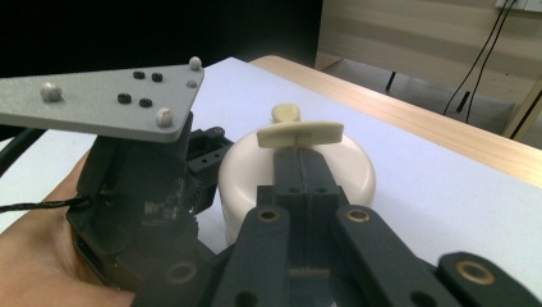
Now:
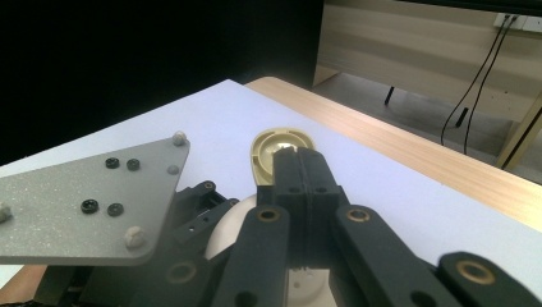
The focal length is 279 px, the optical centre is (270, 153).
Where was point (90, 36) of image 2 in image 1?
[93, 18]
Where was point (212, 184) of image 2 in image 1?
[222, 130]
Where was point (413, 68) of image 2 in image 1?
[414, 52]
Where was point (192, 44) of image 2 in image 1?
[194, 27]
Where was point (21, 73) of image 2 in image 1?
[27, 54]
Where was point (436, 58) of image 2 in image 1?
[437, 41]
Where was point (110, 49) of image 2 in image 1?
[113, 31]
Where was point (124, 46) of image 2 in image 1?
[127, 28]
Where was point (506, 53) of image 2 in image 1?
[508, 34]
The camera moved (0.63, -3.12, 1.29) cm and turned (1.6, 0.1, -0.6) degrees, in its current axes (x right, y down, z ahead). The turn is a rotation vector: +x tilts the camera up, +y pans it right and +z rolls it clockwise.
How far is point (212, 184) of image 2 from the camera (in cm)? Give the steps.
Same point in image 1: (222, 130)
Lens distortion: small
With the camera's turn undone = (222, 130) rotated by (-1.6, -0.1, 0.6) degrees = (222, 137)
Parallax in y = 137 - 184 = -47 px
Pixels from centre = 137 - 153 = -16 px
Depth = (focal length * move down - pixels from centre * move ahead) / parallax = (279 * (-3.12) - (-16) * 1.29) / (-47) = (-870.48 - (-20.64)) / (-47) = -849.84 / (-47) = 18.1 cm
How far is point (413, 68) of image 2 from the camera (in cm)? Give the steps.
Same point in image 1: (414, 52)
Lens distortion: small
With the camera's turn undone = (414, 52) rotated by (-1.6, -0.1, 0.6) degrees = (413, 62)
Parallax in y = 62 - 68 = -6 px, too small to triangulate
Estimated depth ~ 130.0 cm
